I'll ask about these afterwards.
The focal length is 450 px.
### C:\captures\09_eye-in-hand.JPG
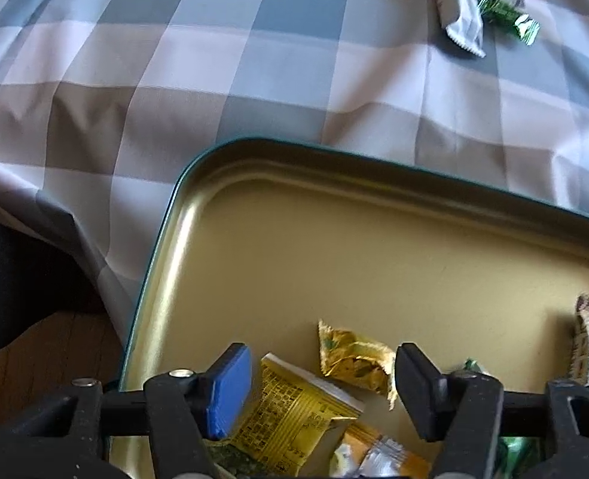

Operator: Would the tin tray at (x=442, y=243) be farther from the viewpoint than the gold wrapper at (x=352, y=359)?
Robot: yes
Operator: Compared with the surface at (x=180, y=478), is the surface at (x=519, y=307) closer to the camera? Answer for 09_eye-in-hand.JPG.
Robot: no
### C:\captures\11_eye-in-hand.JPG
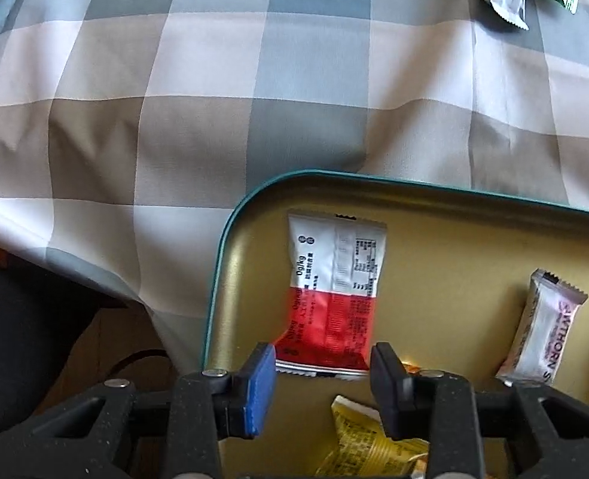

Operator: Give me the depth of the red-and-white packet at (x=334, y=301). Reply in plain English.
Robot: Its depth is about 19.8 cm.
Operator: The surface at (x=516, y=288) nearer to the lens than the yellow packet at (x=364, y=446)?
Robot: no
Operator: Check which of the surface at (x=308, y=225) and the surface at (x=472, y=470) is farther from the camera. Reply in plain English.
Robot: The surface at (x=308, y=225), by depth.
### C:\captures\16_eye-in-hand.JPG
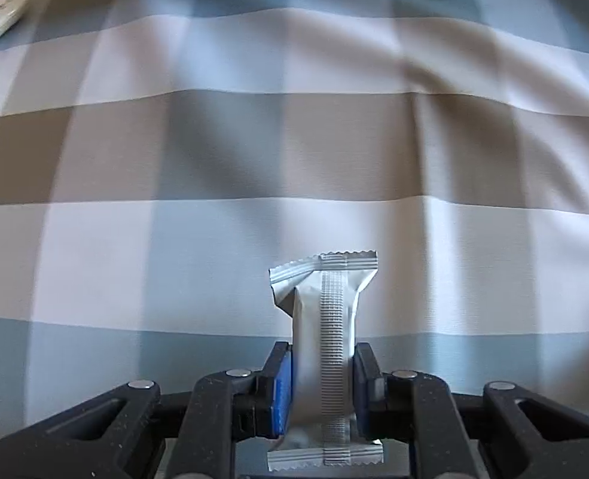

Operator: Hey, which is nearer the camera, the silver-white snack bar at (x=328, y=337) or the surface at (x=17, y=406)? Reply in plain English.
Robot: The silver-white snack bar at (x=328, y=337) is closest.
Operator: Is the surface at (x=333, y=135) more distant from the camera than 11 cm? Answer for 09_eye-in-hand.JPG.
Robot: yes
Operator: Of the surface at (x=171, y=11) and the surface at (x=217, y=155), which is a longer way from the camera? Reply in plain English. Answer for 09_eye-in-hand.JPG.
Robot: The surface at (x=171, y=11) is more distant.
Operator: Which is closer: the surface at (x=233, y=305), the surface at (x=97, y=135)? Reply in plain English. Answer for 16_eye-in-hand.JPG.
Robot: That would be the surface at (x=233, y=305).
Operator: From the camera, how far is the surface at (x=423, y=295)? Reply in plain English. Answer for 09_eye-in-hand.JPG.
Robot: Approximately 22.5 cm.
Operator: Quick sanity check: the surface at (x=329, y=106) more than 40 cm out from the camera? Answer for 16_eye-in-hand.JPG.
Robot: no
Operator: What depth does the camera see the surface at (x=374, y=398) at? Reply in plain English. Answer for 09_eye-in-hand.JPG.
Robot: Approximately 20.9 cm.
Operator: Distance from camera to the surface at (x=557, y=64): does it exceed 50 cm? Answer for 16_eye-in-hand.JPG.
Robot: no
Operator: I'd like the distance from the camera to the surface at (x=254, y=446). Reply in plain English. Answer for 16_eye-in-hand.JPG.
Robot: The camera is 16.5 cm from the surface at (x=254, y=446).
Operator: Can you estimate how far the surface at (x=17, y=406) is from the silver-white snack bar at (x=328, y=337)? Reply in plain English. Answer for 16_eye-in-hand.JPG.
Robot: Straight line: 16.3 cm.
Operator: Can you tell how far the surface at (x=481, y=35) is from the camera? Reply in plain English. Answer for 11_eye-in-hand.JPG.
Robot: That's 23.5 cm.
